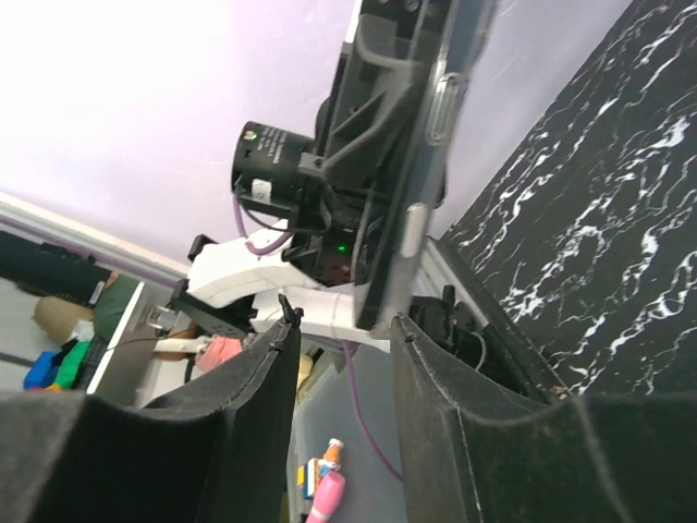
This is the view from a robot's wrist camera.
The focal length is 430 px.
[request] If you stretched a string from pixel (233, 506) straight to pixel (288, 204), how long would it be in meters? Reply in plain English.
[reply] The actual distance between pixel (233, 506) and pixel (288, 204) is close to 0.262 m.
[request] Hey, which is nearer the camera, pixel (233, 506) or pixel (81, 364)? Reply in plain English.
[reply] Of pixel (233, 506) and pixel (81, 364), the shallower in depth is pixel (233, 506).
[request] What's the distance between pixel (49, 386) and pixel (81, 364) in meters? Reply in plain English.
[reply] The vector from pixel (49, 386) to pixel (81, 364) has a length of 0.184 m.
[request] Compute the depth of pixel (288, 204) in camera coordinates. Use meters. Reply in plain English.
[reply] Looking through the camera, pixel (288, 204) is about 0.317 m away.
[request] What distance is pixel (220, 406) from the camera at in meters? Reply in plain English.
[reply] Pixel (220, 406) sits 0.070 m from the camera.
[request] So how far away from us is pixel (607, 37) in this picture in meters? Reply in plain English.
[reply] The camera is separated from pixel (607, 37) by 0.648 m.
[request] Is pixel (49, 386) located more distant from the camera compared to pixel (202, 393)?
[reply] yes
